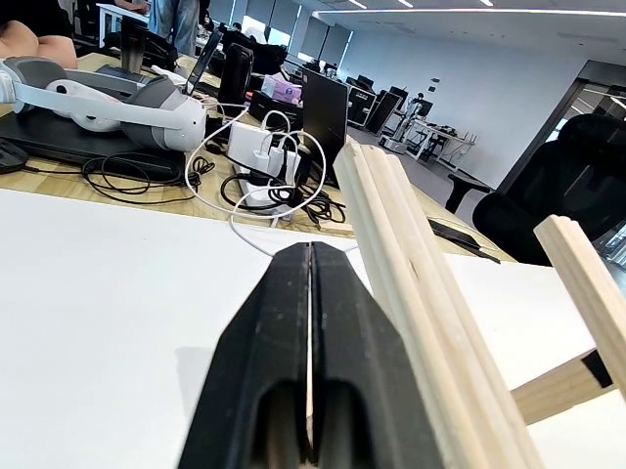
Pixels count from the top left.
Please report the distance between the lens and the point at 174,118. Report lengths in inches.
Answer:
18.7 inches
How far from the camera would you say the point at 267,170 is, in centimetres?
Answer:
54.9 centimetres
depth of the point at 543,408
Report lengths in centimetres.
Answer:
19.6 centimetres
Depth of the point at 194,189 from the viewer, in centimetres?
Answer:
50.1 centimetres
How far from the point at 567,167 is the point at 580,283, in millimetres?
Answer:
1398 millimetres
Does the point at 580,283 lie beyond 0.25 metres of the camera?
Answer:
No
